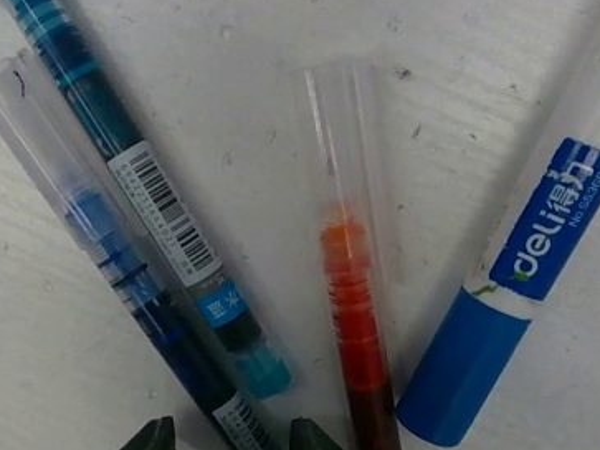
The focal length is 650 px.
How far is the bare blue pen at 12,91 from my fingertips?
roughly 8.0 centimeters

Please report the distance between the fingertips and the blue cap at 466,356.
About 5.2 centimeters straight-line.

